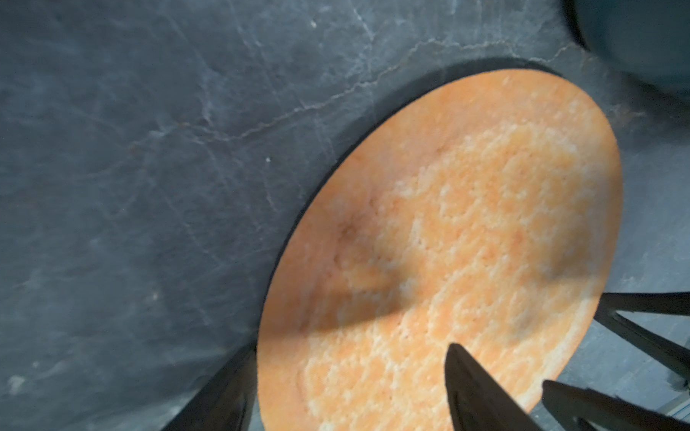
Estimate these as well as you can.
Prompt: Could you estimate how far the spot at column 583, row 56 is from the camera?
Response: 11.6 centimetres.

Prompt: How much distance lies between the spot at column 142, row 369 and the spot at column 502, row 413, point to point?
Response: Best guess: 10.7 centimetres.

Prompt: Estimate the camera's range to the spot at column 277, row 89.
Response: Close to 7.5 centimetres.

Prompt: When you look at this photo, can you tell me which of the two, the spot at column 355, row 411 or the spot at column 221, row 428, is positioned farther away from the camera that took it?
Response: That's the spot at column 355, row 411.

Prompt: what is distance between the spot at column 556, row 248 and the spot at column 583, row 56
Response: It's about 8.5 centimetres.

Prompt: Quick one: depth of the spot at column 502, row 413?
Response: Roughly 6.4 centimetres.

Prompt: is the spot at column 142, row 369 further away than 20 centimetres from cam
Write 1 for yes and 0 for no.
Response: 0

